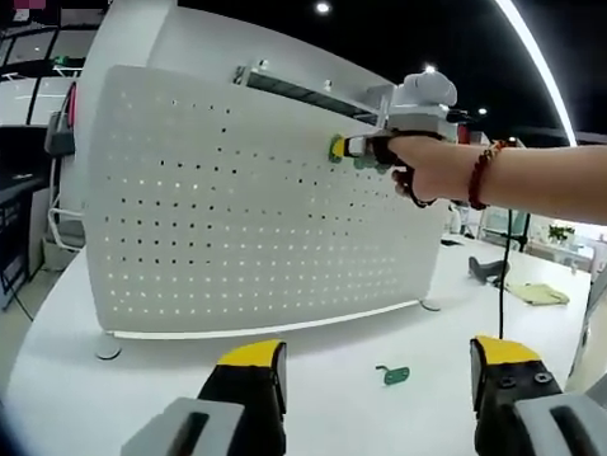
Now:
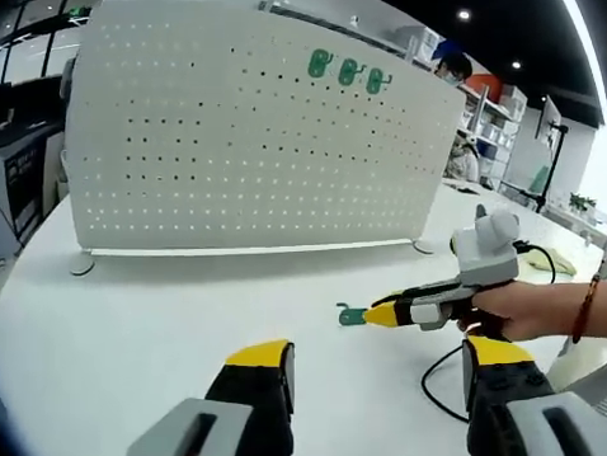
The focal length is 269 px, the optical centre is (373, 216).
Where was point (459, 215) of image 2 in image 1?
[455, 268]
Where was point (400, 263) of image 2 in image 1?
[416, 323]
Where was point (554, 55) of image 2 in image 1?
[517, 95]
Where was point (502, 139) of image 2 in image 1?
hidden
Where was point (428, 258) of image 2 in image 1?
[439, 315]
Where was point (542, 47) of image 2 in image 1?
[505, 89]
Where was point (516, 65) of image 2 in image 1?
[482, 111]
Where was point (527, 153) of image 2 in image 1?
hidden
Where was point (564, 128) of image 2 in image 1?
hidden
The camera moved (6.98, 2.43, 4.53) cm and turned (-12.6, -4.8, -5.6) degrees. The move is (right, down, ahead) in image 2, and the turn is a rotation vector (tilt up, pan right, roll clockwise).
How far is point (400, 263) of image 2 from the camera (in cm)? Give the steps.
Match in image 1: (416, 323)
Lens distortion: too large to triangulate
Depth by eye ≈ 52.6 cm
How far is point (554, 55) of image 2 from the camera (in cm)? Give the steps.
Match in image 1: (517, 95)
Lens distortion: too large to triangulate
Depth by eye ≈ 281.1 cm
